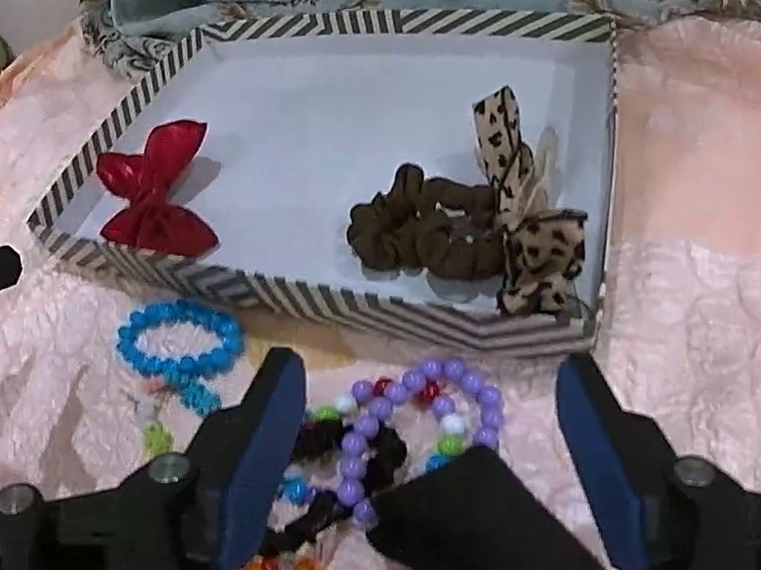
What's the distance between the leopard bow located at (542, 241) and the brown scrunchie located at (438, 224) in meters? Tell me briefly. Estimated: 0.064 meters.
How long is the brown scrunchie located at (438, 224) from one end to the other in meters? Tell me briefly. It measures roughly 0.073 meters.
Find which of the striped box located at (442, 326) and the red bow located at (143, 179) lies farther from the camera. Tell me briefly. It's the red bow.
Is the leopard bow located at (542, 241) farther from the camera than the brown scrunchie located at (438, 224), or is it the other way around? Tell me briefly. Looks like the brown scrunchie.
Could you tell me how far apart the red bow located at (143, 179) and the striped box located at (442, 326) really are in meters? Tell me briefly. Estimated: 0.211 meters.
